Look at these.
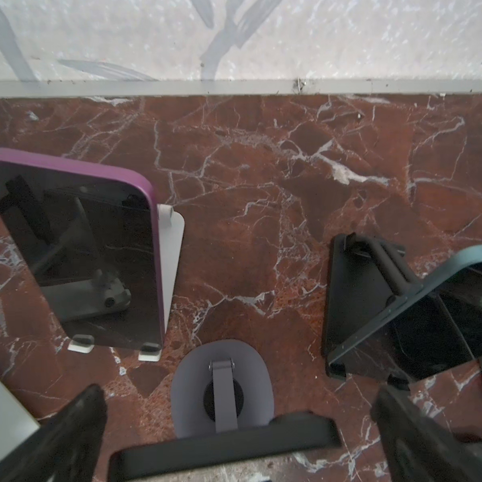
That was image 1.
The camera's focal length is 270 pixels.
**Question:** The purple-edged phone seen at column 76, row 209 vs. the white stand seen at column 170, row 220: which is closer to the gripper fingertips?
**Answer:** the purple-edged phone

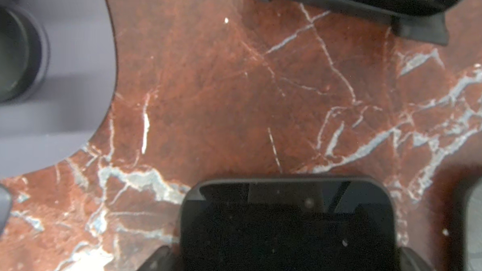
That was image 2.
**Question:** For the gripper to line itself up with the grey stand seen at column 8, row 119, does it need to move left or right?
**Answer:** left

